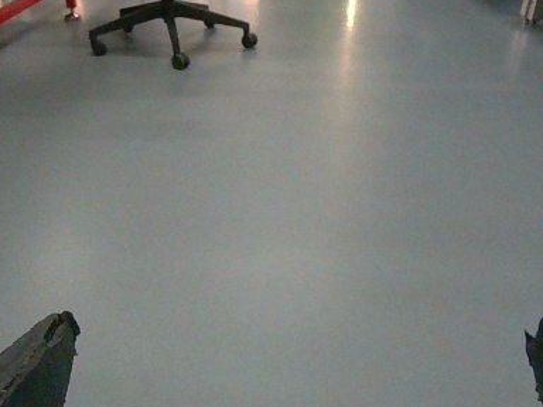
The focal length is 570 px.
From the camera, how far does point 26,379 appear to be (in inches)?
3.24

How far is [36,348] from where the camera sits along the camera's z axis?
0.283ft

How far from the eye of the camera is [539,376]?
0.10 meters

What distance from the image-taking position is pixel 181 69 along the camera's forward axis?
2.02 metres

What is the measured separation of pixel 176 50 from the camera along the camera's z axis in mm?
2011

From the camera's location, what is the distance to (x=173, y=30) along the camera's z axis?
2.07 meters
